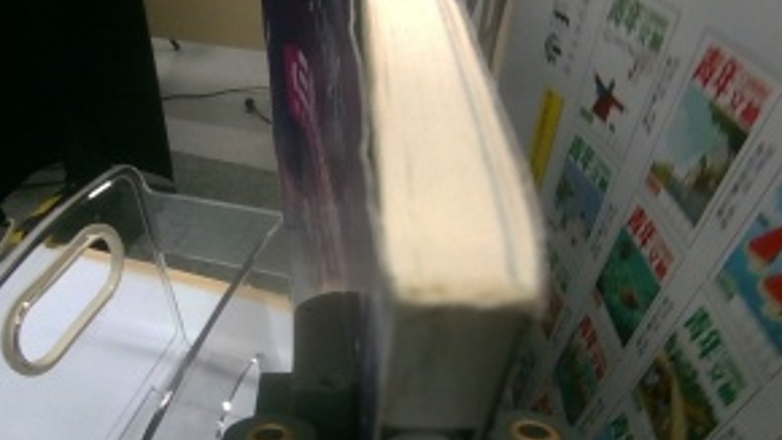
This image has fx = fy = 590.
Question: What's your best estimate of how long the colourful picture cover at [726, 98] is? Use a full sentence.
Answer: The estimated length of the colourful picture cover at [726, 98] is 1.1 in.

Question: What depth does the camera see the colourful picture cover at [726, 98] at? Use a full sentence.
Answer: The image puts the colourful picture cover at [726, 98] at a depth of 4.2 in.

